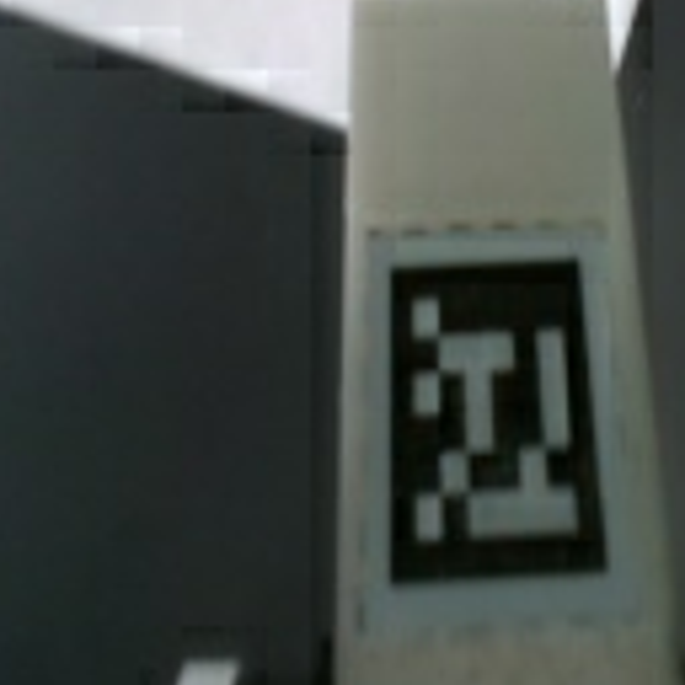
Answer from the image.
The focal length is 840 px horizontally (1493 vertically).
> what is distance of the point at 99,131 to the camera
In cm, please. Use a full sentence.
From the viewpoint of this photo, the point at 99,131 is 22.5 cm away.
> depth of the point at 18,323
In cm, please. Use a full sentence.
The camera is separated from the point at 18,323 by 25.3 cm.
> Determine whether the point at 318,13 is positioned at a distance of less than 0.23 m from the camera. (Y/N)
Y
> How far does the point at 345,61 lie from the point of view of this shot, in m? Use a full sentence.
The point at 345,61 appears at a camera distance of 0.181 m.
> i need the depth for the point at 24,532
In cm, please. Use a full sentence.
From the viewpoint of this photo, the point at 24,532 is 29.2 cm away.
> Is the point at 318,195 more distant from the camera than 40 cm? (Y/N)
N
